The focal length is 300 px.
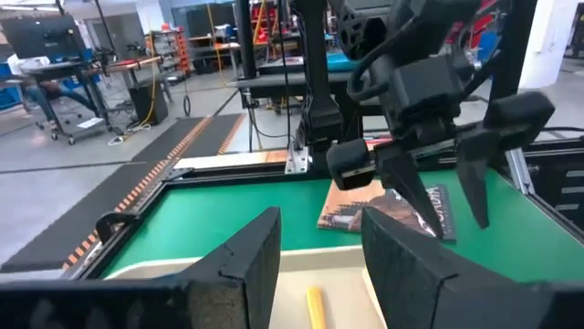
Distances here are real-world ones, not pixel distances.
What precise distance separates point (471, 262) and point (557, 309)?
0.101 feet

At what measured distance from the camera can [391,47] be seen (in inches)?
10.83

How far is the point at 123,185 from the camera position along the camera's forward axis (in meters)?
2.527

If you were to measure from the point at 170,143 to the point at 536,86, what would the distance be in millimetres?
4466

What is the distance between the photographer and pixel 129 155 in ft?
10.179

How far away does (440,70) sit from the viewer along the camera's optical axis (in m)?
0.219

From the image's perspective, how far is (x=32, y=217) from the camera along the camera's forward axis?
2.242 metres

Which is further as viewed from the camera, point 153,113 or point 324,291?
point 153,113

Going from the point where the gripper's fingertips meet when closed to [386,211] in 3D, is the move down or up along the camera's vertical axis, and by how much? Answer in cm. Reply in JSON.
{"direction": "down", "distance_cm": 5.8}

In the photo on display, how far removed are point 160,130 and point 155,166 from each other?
3.629ft

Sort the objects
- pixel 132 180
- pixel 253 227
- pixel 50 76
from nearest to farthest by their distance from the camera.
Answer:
pixel 253 227
pixel 132 180
pixel 50 76

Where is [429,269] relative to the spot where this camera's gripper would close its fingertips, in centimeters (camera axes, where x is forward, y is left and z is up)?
(-4.7, -1.9, -0.3)

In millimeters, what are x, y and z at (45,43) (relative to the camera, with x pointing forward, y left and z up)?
(3307, 2824, 1398)

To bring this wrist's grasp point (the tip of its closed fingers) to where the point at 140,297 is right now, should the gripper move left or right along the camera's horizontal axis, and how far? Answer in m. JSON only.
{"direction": "left", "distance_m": 0.028}

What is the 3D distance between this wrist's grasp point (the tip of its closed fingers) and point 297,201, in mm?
471

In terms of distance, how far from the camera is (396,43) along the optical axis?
0.269 m

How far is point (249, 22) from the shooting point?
95.8 centimetres

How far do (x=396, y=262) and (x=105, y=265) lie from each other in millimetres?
528

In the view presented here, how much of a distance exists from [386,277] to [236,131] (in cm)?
339.8

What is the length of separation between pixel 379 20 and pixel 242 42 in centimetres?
77.1

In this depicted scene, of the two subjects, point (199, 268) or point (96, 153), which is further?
point (96, 153)

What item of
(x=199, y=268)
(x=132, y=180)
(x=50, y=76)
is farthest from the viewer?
(x=50, y=76)

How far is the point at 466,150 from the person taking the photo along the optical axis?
0.243 meters

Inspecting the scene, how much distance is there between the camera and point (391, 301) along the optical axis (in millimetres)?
80

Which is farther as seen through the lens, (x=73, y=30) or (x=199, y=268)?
(x=73, y=30)

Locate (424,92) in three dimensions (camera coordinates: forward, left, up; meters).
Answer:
(0.220, -0.097, 0.056)

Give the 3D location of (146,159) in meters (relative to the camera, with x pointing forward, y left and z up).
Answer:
(2.975, 1.499, 0.077)
